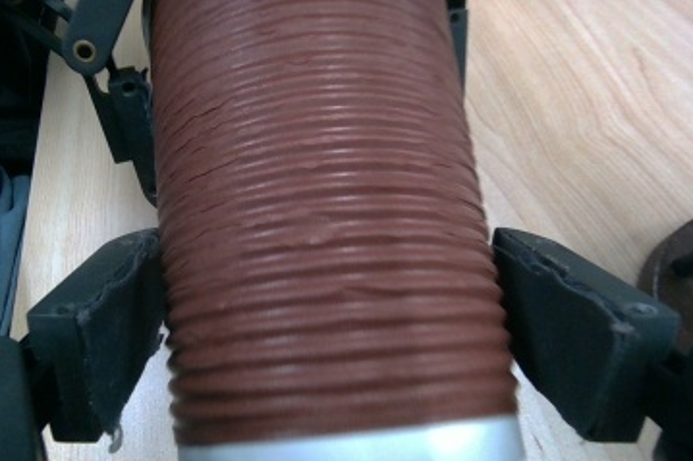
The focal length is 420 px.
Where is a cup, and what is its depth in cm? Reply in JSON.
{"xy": [327, 191], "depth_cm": 5.9}
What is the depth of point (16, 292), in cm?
21.3
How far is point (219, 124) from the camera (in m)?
0.08
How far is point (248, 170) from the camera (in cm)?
6.3
